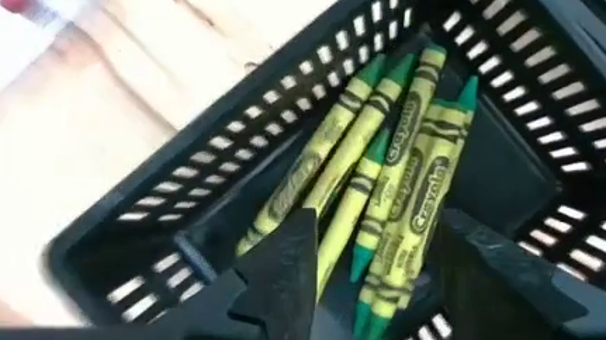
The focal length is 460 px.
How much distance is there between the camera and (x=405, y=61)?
0.167m

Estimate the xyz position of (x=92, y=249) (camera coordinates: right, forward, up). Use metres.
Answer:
(-0.060, 0.136, -0.023)

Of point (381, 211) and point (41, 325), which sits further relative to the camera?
point (41, 325)

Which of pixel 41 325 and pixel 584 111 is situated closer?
pixel 584 111

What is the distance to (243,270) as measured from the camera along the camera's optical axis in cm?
7.6

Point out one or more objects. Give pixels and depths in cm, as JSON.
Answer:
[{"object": "black bin", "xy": [558, 174], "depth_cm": 16.4}]

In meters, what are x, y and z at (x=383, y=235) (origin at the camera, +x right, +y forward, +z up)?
(0.029, 0.165, -0.024)

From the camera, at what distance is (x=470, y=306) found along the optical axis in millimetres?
85

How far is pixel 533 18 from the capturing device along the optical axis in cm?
12.7

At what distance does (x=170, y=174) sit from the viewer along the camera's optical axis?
0.137 m

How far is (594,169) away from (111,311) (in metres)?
0.158

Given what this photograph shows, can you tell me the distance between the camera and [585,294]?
0.064m

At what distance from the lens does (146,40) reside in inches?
7.21

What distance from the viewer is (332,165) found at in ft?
0.546

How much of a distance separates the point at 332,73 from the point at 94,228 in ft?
0.278

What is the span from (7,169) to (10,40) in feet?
0.166

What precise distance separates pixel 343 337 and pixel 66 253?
99 mm
